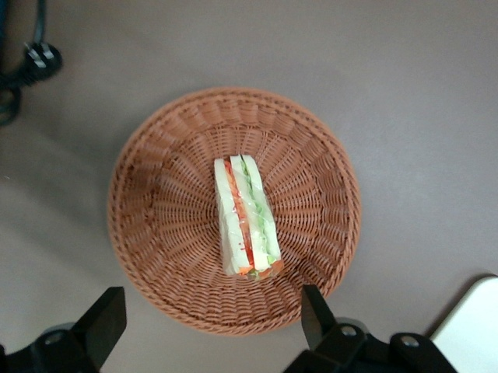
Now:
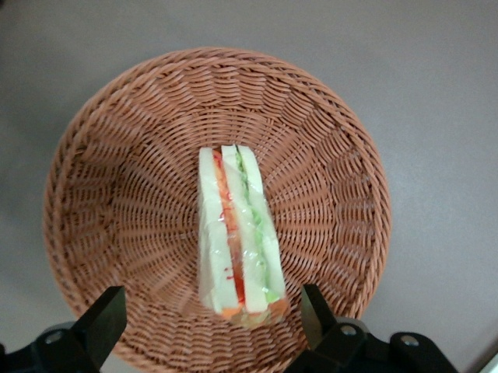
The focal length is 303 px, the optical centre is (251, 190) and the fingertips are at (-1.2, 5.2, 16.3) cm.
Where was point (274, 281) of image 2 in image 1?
[272, 250]
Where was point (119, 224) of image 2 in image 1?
[159, 220]
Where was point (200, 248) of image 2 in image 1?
[221, 233]
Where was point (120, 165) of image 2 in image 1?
[156, 176]
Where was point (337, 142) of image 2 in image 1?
[315, 146]
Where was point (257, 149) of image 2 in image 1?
[257, 156]
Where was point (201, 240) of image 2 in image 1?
[221, 227]
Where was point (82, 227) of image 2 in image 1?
[134, 225]
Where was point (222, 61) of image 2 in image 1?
[225, 97]
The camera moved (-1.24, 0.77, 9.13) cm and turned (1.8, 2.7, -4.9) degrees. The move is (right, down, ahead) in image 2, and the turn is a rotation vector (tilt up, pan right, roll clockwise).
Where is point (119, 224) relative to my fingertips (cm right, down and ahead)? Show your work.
Match in image 1: (159, 220)
Lens distortion: small
With the camera's turn undone = (159, 220) rotated by (-1.8, -2.7, 4.9) degrees = (140, 221)
Disparity in x = 140 − 119 = 21 px
Pixels from centre = 140 − 251 = -111 px
Depth = (focal length × move right − pixels from centre × move ahead) ÷ disparity = (303 × (-1.24) − (-111) × 9.13) ÷ 21 = (-375.72 − (-1013.43)) ÷ 21 = 637.71 ÷ 21 = 30.4 cm
Right of the camera = (x − centre x) × depth ÷ focal length = (119 − 251) × 30.4 ÷ 303 = -13.2 cm
Down from the camera = (y − centre y) × depth ÷ focal length = (224 − 190) × 30.4 ÷ 303 = 3.4 cm
From the fingertips = (right, down, depth) − fingertips = (-13.2, 3.4, 30.4) − (-1.2, 5.2, 16.3) = (-12.0, -1.8, 14.1) cm
Between the fingers? no
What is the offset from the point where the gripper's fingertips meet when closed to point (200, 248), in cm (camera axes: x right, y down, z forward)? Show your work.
Match in image 1: (221, 233)
Lens distortion: small
With the camera's turn undone = (221, 233) rotated by (-1.8, -2.7, 4.9) degrees = (202, 240)
Disparity in y = 240 − 248 = -8 px, too small to triangulate
Depth by eye ≈ 23.2 cm
Right of the camera = (x − centre x) × depth ÷ focal length = (200 − 251) × 23.2 ÷ 303 = -3.9 cm
Down from the camera = (y − centre y) × depth ÷ focal length = (248 − 190) × 23.2 ÷ 303 = 4.4 cm
From the fingertips = (right, down, depth) − fingertips = (-3.9, 4.4, 23.2) − (-1.2, 5.2, 16.3) = (-2.7, -0.8, 6.9) cm
Between the fingers? no
